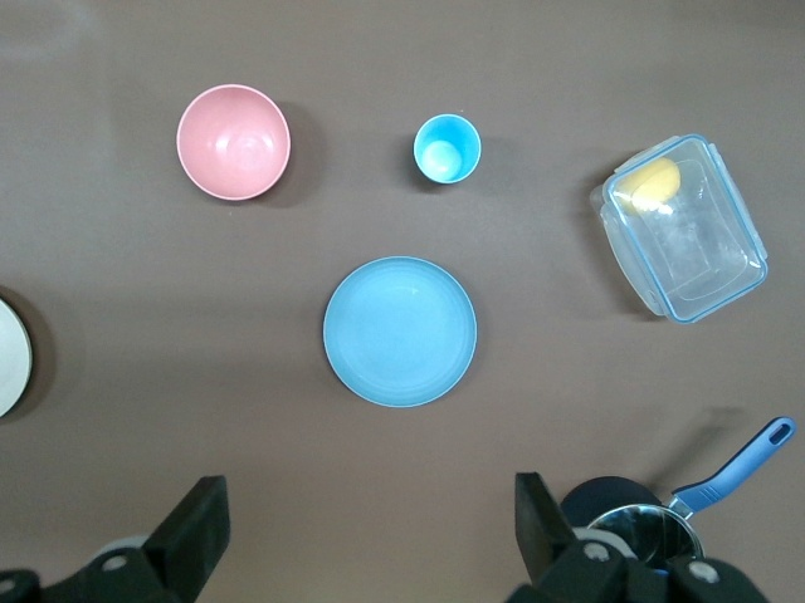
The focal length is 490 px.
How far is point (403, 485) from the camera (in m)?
0.683
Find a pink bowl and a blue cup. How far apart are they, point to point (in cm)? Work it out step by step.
Pink bowl: pixel (233, 141), depth: about 61.9 cm
Blue cup: pixel (447, 150), depth: about 62.4 cm
Difference across the image: about 27.4 cm
Depth difference = 62.4 - 61.9 = 0.5 cm
Total distance = sqrt(difference across the image^2 + depth difference^2) = sqrt(27.4^2 + 0.5^2) = 27.4 cm
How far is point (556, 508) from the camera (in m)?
0.125
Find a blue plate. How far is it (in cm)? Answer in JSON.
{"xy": [400, 332], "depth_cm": 65.3}
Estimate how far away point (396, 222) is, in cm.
64.3
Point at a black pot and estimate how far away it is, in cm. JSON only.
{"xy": [635, 529], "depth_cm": 63.0}
